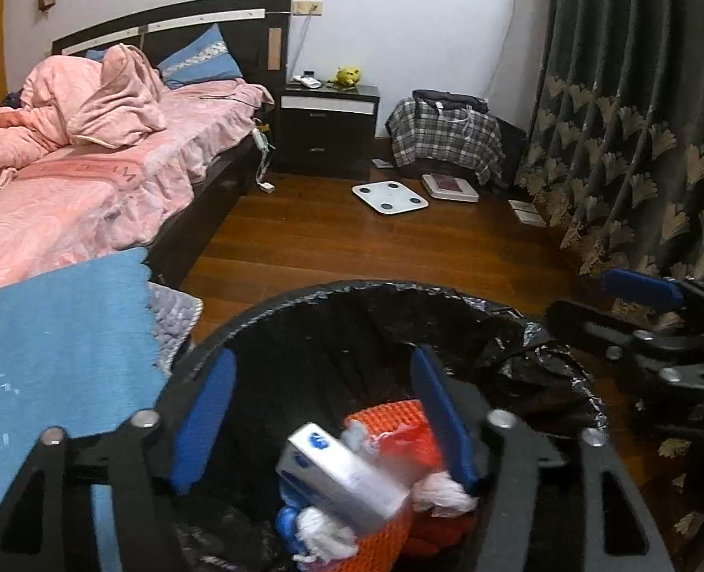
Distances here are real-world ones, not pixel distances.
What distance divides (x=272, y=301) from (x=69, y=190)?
0.667m

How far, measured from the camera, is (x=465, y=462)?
0.071 metres

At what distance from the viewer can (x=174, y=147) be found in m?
0.867

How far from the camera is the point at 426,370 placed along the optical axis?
11.3 cm

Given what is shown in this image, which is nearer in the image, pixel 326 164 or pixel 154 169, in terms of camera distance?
pixel 154 169

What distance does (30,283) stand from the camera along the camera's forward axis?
269 mm

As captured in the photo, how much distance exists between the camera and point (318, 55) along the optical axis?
1620 mm

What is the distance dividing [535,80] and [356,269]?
168.0 cm

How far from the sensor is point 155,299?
379 mm

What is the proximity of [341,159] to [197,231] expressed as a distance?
893mm

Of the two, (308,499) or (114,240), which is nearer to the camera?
(308,499)

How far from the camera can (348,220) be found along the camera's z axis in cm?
142.7

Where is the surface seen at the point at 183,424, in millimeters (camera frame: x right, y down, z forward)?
(-42, 36, 74)

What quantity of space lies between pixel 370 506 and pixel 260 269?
987 mm

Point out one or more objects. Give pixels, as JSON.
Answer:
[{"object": "blue mat", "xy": [15, 366]}]

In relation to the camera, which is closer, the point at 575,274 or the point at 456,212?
the point at 575,274

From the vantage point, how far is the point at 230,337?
25.5cm

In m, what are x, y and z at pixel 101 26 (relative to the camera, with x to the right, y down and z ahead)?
(-1.666, -1.763, 1.320)
